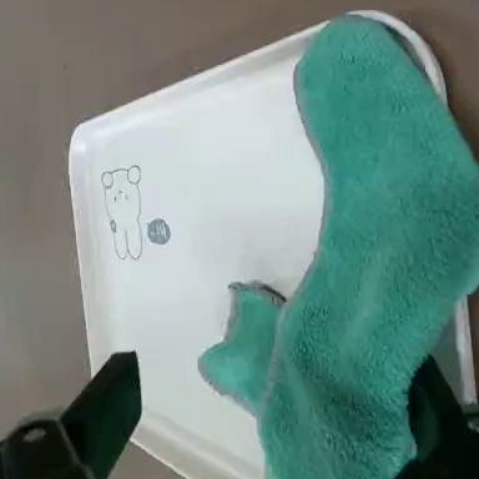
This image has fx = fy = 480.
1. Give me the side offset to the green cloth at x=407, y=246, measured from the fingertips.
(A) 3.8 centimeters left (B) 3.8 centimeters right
B
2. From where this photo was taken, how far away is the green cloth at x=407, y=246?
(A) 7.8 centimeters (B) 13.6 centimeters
B
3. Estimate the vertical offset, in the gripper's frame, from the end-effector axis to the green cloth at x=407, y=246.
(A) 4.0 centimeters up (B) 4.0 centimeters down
A
